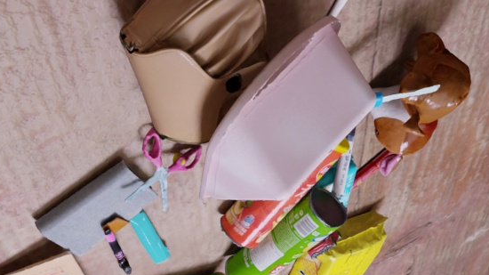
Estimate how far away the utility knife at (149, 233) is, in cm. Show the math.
Edges: (135, 214), (165, 261)
Physical size parallel to the image plane ~ 7.6 cm
Size in pixels = sqrt((165 - 135)**2 + (261 - 214)**2) = 56 px
Focal length ~ 820 px
Distance = focal length * physical size / size in pixels = 820 * 7.6 / 56 = 111.3 cm
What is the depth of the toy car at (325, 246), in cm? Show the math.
Edges: (309, 256), (339, 235)
Physical size parallel to the image plane ~ 6.2 cm
Size in pixels = sqrt((339 - 309)**2 + (256 - 235)**2) = 37 px
Distance = focal length * physical size / size in pixels = 820 * 6.2 / 37 = 137.4 cm
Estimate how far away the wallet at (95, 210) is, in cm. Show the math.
Edges: (52, 242), (140, 178)
Physical size parallel to the image plane ~ 13.4 cm
Size in pixels = sqrt((140 - 52)**2 + (242 - 178)**2) = 109 px
Distance = focal length * physical size / size in pixels = 820 * 13.4 / 109 = 100.8 cm
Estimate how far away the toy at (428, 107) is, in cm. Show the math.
Edges: (450, 52), (389, 152)
Physical size parallel to the image plane ~ 16.6 cm
Size in pixels = sqrt((450 - 389)**2 + (152 - 52)**2) = 117 px
Distance = focal length * physical size / size in pixels = 820 * 16.6 / 117 = 116.3 cm
